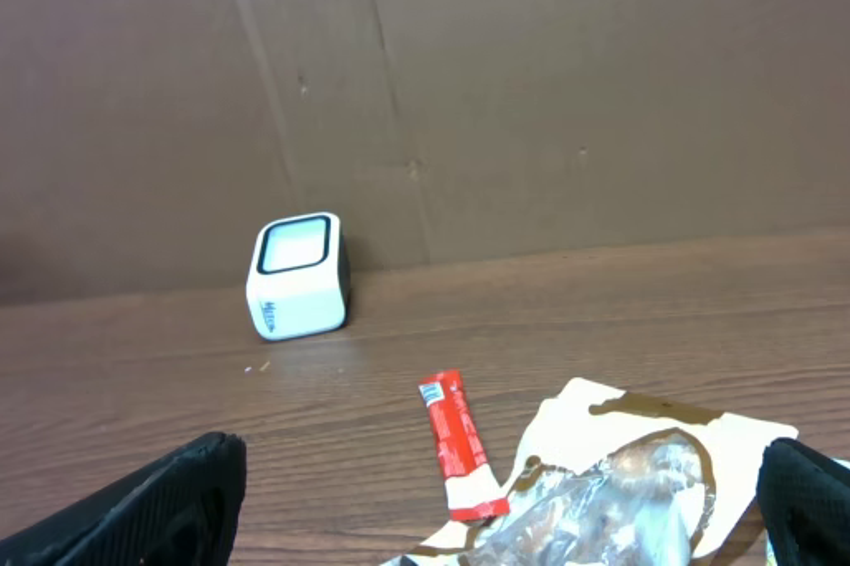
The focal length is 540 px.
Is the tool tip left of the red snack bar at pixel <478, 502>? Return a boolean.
False
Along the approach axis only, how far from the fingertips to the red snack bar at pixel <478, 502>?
14.9 cm
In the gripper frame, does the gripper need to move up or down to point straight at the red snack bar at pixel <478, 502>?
Down
